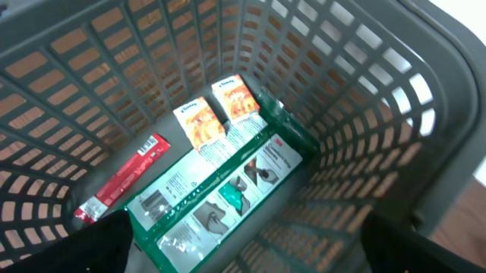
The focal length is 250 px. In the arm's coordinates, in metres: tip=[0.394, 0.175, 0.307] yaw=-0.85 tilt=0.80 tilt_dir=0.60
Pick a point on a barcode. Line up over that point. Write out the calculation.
Barcode: pixel (156, 205)
Where the gripper would land: (220, 223)
Offset right in the image ≈ -0.092 m
Offset up in the image ≈ 0.024 m
Image right, in the arm's axes = (cos(yaw), sin(yaw)) = (cos(-0.85), sin(-0.85)) = (0.660, -0.751)
Image up, in the arm's axes = (-sin(yaw), cos(yaw)) = (0.751, 0.660)
Move = offset right * image right + offset up * image up = -0.092 * (0.660, -0.751) + 0.024 * (0.751, 0.660) = (-0.043, 0.085) m
Target = tip + move = (0.394, 0.175) + (-0.043, 0.085) = (0.351, 0.260) m
Length of the move = sqrt((-0.043)^2 + 0.085^2) = 0.095 m
Already lined up (within 0.02 m)? 0.095 >= 0.02, so no
